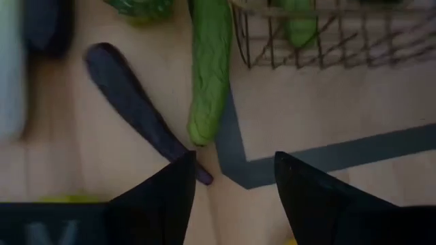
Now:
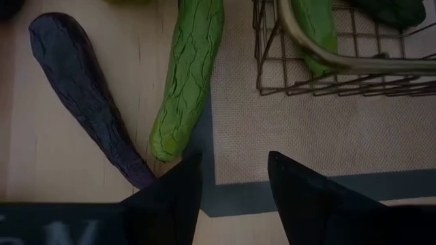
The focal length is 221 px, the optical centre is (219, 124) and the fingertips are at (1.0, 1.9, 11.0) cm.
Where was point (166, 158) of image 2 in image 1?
[204, 142]
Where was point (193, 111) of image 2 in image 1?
[219, 100]
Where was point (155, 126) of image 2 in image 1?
[190, 118]
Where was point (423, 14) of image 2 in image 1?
out of view
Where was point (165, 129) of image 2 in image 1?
[199, 118]
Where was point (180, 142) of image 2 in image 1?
[212, 126]
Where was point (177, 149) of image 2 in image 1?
[211, 133]
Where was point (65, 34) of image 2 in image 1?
[110, 58]
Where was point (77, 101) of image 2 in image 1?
[127, 110]
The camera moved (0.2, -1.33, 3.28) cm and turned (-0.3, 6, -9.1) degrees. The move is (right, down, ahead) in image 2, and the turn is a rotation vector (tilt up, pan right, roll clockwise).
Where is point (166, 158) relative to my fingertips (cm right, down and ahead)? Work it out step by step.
In image 1: (204, 142)
Lens distortion: small
Corrected for the turn = (204, 142) rotated by (0.3, -6, 9.1) degrees = (178, 137)
Parallax in y = 137 - 158 = -21 px
Pixels from centre = 137 - 124 = 13 px
Depth = (focal length × move down - pixels from centre × move ahead) / parallax = (221 × (-1.33) - 13 × 3.28) / (-21) = (-293.93 - 42.64) / (-21) = -336.57 / (-21) = 16.0 cm
Right of the camera = (x - centre x) × depth / focal length = (166 - 219) × 16.0 / 221 = -3.8 cm
Down from the camera = (y - centre y) × depth / focal length = (158 - 124) × 16.0 / 221 = 2.5 cm
From the fingertips = (right, down, depth) - fingertips = (-3.8, 2.5, 16.0) - (1.0, 1.9, 11.0) = (-4.8, 0.6, 5.0) cm
Between the fingers? no
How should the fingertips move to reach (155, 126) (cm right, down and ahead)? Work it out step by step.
In image 1: (190, 118)
Lens distortion: small
Corrected for the turn = (190, 118) rotated by (0.3, -6, 9.1) degrees = (168, 110)
Parallax in y = 110 - 126 = -16 px
Pixels from centre = 110 - 124 = -14 px
Depth = (focal length × move down - pixels from centre × move ahead) / parallax = (221 × (-1.33) - (-14) × 3.28) / (-16) = (-293.93 - (-45.92)) / (-16) = -248.01 / (-16) = 15.5 cm
Right of the camera = (x - centre x) × depth / focal length = (155 - 219) × 15.5 / 221 = -4.5 cm
Down from the camera = (y - centre y) × depth / focal length = (126 - 124) × 15.5 / 221 = 0.1 cm
From the fingertips = (right, down, depth) - fingertips = (-4.5, 0.1, 15.5) - (1.0, 1.9, 11.0) = (-5.5, -1.8, 4.5) cm
Between the fingers? no
